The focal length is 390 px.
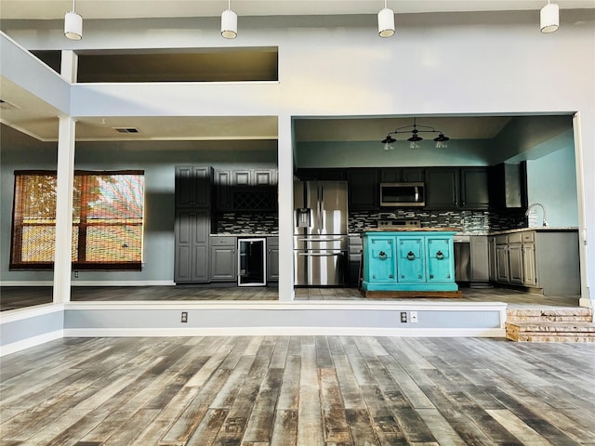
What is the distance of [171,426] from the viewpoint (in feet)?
6.30

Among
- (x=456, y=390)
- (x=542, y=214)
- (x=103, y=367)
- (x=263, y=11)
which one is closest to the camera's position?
(x=456, y=390)

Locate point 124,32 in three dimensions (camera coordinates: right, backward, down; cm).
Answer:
(-200, -447, -219)

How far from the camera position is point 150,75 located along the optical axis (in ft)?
21.2

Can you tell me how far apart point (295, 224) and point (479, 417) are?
4.81 m

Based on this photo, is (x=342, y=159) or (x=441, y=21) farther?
(x=342, y=159)

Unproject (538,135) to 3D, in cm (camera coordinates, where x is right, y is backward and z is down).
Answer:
(367, -589, -134)

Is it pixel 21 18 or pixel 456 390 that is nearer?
pixel 456 390

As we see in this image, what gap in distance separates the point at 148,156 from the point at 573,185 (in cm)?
761

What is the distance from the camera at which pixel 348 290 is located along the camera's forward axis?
5953 millimetres

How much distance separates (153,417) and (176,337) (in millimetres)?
2151

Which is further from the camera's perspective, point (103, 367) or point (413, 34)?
point (413, 34)

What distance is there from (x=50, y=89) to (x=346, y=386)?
4063 millimetres

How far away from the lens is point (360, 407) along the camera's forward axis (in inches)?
85.0

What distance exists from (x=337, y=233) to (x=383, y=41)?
3.19 meters

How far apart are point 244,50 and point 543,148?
4.84 meters

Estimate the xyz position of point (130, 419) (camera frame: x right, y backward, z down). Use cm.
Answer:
(-87, -201, 102)

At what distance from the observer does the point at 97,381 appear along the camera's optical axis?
264 cm

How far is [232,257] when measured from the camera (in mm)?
6973

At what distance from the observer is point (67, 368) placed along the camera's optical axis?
297 cm

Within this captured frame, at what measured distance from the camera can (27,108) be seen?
4098 mm

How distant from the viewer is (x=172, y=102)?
437 centimetres

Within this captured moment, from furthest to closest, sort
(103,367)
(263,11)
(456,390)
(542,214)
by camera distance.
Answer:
(542,214), (263,11), (103,367), (456,390)
